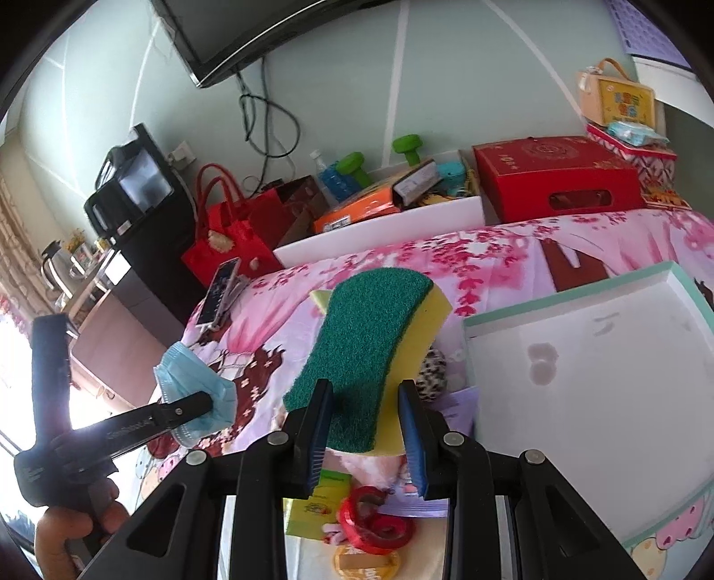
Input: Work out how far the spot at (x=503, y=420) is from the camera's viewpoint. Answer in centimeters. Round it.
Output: 19 centimeters
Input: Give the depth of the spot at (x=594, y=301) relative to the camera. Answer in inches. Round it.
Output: 8 inches
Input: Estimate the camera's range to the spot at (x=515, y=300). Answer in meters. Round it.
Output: 0.27 meters
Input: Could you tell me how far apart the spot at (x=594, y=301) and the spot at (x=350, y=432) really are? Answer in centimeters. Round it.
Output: 27 centimeters
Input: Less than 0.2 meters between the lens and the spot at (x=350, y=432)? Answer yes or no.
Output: yes
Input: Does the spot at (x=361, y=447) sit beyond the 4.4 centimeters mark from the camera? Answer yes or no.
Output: yes
